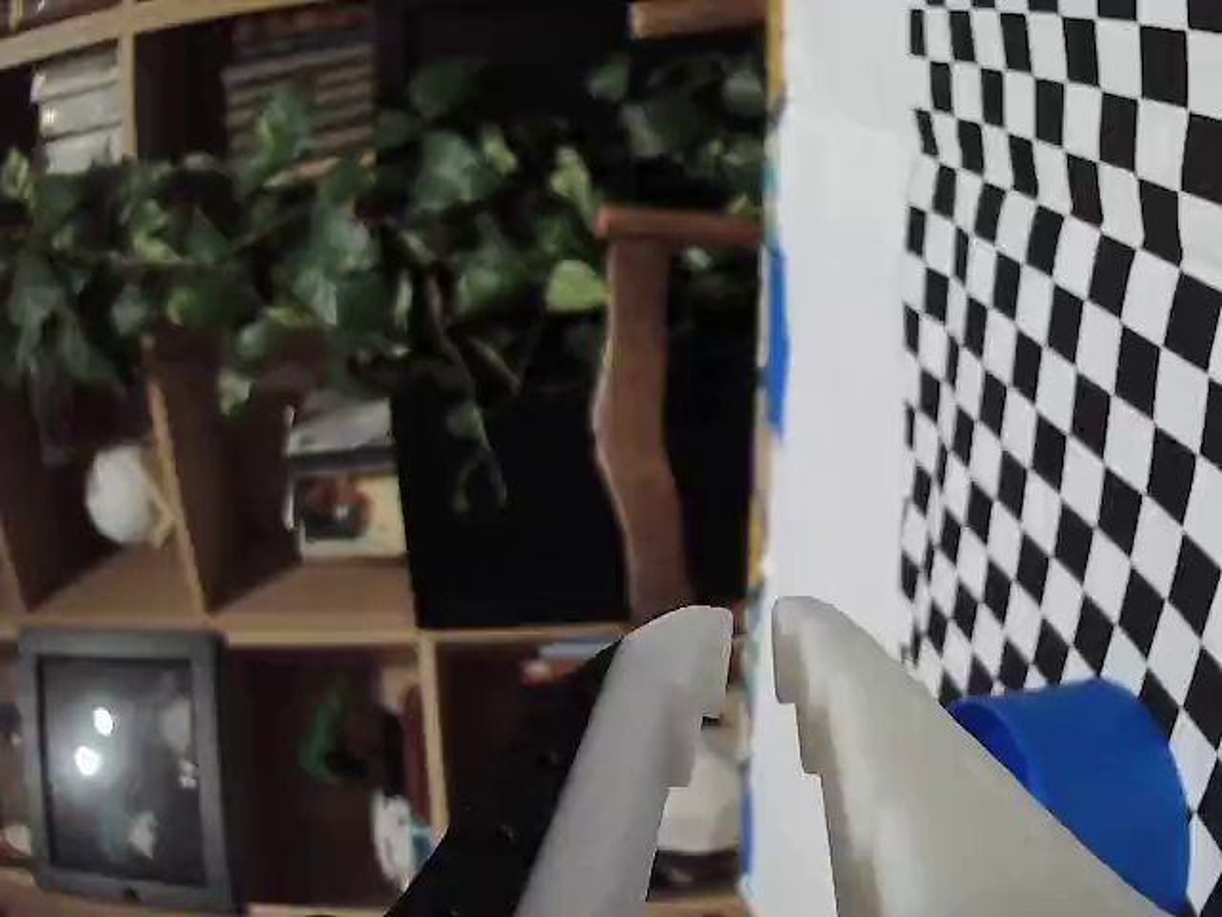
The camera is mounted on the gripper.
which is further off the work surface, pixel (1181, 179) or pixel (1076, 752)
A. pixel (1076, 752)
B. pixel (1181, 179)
A. pixel (1076, 752)
